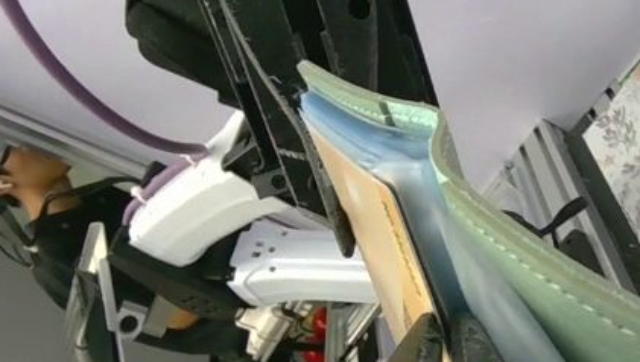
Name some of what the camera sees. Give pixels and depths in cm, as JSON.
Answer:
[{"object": "tan card", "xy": [382, 227], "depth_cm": 14.6}]

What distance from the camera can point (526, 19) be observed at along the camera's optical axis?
28.06 inches

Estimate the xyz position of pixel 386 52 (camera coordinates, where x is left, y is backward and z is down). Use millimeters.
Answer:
(-25, -239, -45)

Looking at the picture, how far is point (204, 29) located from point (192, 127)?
0.49 metres

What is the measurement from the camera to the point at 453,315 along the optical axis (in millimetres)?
128

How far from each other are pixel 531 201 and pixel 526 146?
0.10 m

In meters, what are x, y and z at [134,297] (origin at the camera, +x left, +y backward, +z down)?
(0.235, -0.904, 0.153)

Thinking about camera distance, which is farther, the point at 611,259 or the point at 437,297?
the point at 611,259

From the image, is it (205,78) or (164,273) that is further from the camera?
(164,273)

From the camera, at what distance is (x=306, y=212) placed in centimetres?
25.3

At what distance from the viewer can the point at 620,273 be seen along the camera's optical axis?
526mm

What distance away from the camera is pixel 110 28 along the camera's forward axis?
752 millimetres

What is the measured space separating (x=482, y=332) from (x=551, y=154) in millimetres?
654

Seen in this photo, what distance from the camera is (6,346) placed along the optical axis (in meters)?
2.33

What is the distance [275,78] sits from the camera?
0.712ft

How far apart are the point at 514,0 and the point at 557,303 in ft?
2.17

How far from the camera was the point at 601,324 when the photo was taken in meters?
0.10

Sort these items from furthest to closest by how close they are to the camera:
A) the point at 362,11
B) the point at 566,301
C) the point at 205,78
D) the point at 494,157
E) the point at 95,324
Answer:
the point at 494,157 → the point at 95,324 → the point at 205,78 → the point at 362,11 → the point at 566,301
